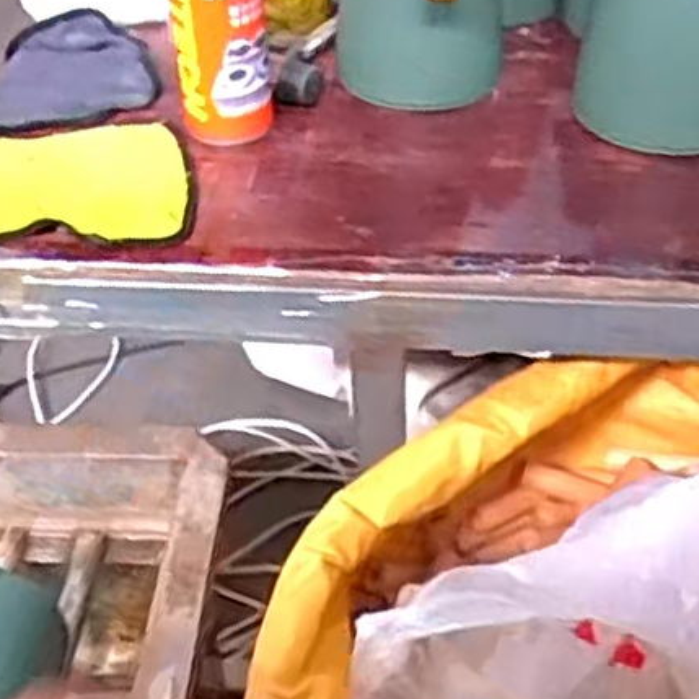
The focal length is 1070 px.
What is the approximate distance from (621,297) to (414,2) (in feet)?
0.889

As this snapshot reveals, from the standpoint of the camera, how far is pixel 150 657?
2.165ft

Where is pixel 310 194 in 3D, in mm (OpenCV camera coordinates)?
(-27, -108, 742)

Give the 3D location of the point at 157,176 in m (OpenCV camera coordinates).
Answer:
(-0.133, -0.121, 0.750)

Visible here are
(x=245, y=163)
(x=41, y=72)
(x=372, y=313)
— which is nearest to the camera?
(x=372, y=313)

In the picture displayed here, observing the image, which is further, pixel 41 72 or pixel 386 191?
pixel 41 72

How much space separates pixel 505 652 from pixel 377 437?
0.853m

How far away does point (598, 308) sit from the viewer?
66.7 centimetres

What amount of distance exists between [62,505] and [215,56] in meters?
0.348

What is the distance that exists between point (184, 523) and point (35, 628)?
111 mm

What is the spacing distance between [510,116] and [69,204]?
1.097 feet

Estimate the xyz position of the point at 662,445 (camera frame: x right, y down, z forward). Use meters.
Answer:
(0.256, 0.078, 0.875)

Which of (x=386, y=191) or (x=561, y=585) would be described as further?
(x=386, y=191)

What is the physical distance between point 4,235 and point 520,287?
336 millimetres

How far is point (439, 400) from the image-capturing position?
985 millimetres

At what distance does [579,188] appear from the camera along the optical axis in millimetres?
730

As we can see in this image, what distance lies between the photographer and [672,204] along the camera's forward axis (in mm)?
707

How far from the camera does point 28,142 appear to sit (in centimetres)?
78.6

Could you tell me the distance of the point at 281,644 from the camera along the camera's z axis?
0.611m

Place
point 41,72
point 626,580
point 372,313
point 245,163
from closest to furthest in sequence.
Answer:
point 626,580, point 372,313, point 245,163, point 41,72

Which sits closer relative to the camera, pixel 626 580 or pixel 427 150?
pixel 626 580

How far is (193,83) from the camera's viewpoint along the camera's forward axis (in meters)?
0.767

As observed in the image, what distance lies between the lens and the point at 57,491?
0.812m
